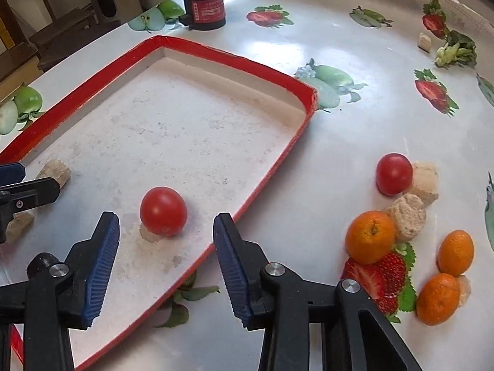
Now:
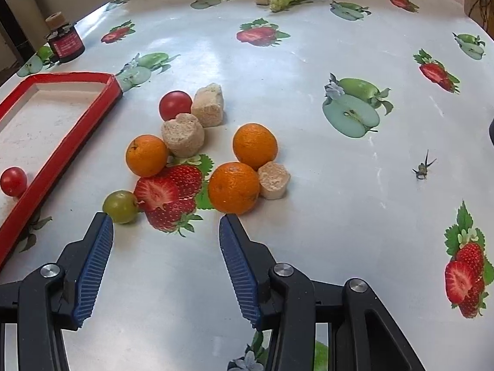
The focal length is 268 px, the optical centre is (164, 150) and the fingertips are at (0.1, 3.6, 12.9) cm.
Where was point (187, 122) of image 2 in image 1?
[418, 209]
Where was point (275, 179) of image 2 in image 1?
[462, 294]
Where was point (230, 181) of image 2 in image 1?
[449, 300]
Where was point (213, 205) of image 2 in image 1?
[415, 312]
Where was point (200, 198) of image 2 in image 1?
[402, 298]
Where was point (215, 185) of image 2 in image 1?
[435, 300]
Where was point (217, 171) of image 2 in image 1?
[438, 282]
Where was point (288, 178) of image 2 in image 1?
[469, 295]
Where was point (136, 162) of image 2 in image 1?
[370, 250]
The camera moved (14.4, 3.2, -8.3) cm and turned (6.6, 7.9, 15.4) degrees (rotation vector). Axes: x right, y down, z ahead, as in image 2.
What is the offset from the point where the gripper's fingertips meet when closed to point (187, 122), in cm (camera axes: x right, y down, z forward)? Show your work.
In image 1: (418, 209)
Lens distortion: too large to triangulate
Depth ≈ 22.0 cm
Right of the camera = (x - centre x) × depth / focal length = (187 - 164) × 22.0 / 268 = 1.9 cm
Down from the camera = (y - centre y) × depth / focal length = (122 - 150) × 22.0 / 268 = -2.3 cm
Offset = (right, down, depth) - fingertips = (1.9, -2.3, 22.0) - (0.1, 3.6, 12.9) = (1.8, -5.9, 9.1) cm
If I closed now, would that point be between the fingertips? no
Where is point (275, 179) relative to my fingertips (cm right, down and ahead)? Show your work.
In image 1: (462, 294)
Lens distortion: too large to triangulate
Depth ≈ 17.2 cm
Right of the camera ≈ 7.7 cm
Down from the camera ≈ 2.0 cm
Offset = (right, down, depth) - fingertips = (7.7, 2.0, 17.2) - (0.1, 3.6, 12.9) = (7.6, -1.6, 4.3) cm
If I closed now, would that point be between the fingertips? no
